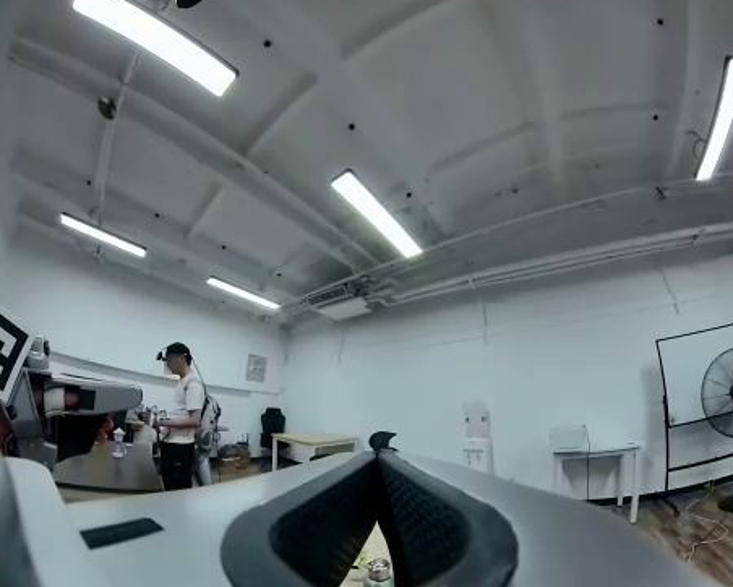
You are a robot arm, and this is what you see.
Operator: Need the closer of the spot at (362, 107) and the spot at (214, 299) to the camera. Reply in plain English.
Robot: It looks like the spot at (362, 107) is nearer.
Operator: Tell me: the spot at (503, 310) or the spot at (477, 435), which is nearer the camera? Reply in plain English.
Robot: The nearer one is the spot at (477, 435).
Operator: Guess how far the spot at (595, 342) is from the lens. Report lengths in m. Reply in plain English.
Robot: 2.12 meters.
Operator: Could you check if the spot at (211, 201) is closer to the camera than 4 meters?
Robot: Yes
